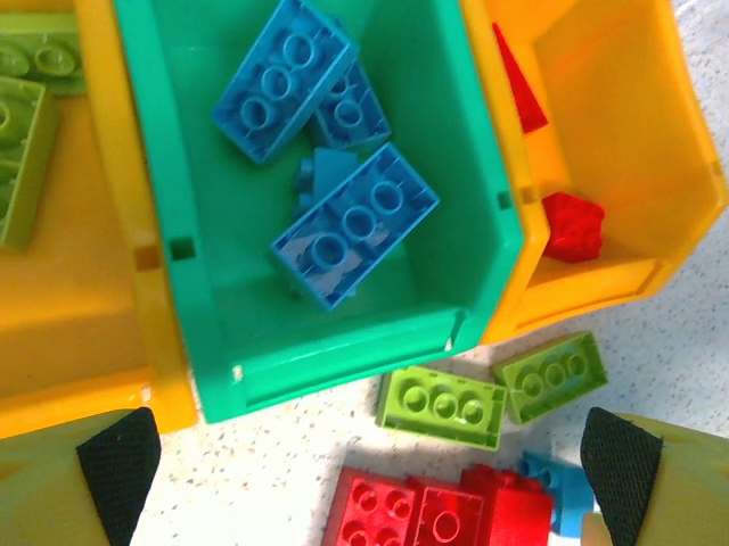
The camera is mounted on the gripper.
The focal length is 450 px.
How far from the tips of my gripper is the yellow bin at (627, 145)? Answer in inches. I estimate 8.8 inches.
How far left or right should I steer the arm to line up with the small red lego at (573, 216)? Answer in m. 0.112 metres to the right, more or less.
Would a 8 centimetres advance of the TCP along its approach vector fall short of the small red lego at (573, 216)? Yep
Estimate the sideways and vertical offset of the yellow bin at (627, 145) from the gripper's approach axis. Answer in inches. The gripper should go 5.4 inches to the right and 1.1 inches up.
